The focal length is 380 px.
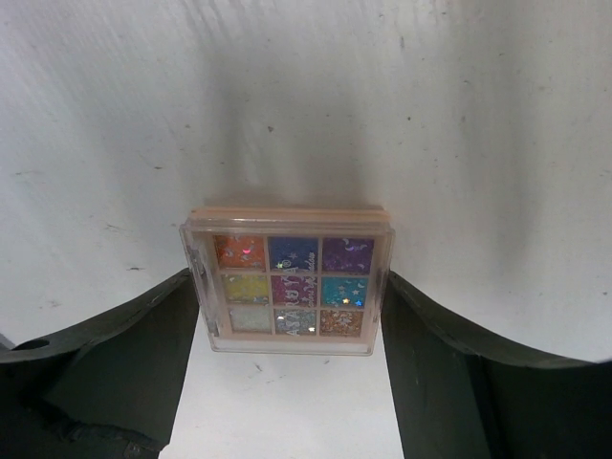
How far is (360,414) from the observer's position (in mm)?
219

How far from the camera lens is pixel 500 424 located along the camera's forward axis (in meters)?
0.06

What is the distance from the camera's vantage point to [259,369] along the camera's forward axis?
0.655ft

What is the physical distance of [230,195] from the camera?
0.440 ft

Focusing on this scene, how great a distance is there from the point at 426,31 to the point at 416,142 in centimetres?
3.1

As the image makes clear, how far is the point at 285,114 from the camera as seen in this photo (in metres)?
0.11

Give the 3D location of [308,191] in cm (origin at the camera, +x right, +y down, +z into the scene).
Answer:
(0.1, -1.5, 13.0)

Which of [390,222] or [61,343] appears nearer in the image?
[61,343]

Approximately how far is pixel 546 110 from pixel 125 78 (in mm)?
124

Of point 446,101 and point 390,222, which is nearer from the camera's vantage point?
point 446,101

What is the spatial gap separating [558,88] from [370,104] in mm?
52

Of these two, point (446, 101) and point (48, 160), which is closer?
point (446, 101)

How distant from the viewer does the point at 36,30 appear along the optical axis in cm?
10.6

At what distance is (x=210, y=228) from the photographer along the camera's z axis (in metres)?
0.13

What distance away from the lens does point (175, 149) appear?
0.410 ft

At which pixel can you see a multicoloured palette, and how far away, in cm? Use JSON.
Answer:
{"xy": [288, 281], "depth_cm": 14.2}

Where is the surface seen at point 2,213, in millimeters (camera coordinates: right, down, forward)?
(-123, -9, 150)

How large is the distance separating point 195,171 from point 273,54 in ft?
0.16
